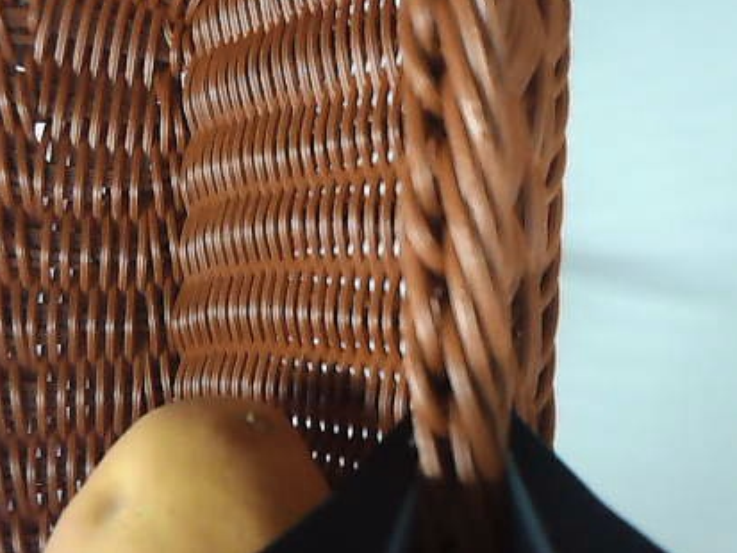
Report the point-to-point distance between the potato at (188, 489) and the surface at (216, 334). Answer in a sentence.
My estimate is 73 millimeters.
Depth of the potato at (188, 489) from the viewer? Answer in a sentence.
The potato at (188, 489) sits about 167 millimeters away.
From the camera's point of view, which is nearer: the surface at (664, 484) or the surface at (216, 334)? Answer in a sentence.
The surface at (216, 334) is nearer.
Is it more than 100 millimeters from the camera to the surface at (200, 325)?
yes
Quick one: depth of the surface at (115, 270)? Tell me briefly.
About 248 millimeters from the camera.
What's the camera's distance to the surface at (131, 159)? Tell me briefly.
250 millimeters.
